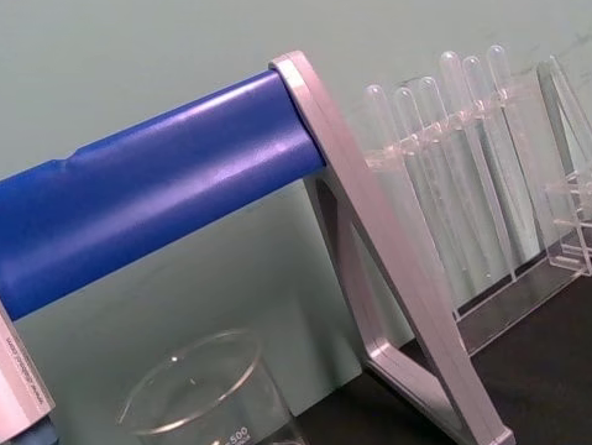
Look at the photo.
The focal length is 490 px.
camera distance: the surface at (x=389, y=252) less than the surface at (x=72, y=218)? Reply YES or NO. -> NO
please estimate depth for the surface at (x=475, y=108) -> Approximately 0.515 meters
what is distance between the surface at (x=270, y=398) and the surface at (x=188, y=312) -> Approximately 0.145 meters
Of the two, the surface at (x=188, y=312) and the surface at (x=270, y=398), which one is farther back? -> The surface at (x=188, y=312)
